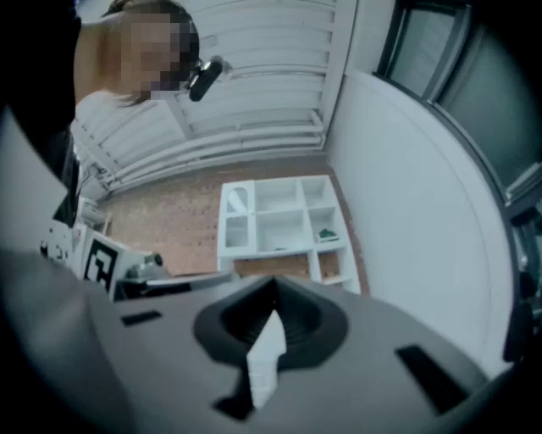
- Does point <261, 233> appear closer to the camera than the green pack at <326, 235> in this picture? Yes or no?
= No
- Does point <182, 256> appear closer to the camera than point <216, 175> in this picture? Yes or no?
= Yes
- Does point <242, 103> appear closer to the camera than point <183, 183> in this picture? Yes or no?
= Yes
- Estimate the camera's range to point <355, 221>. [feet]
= 4.0
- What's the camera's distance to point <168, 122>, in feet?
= 3.8
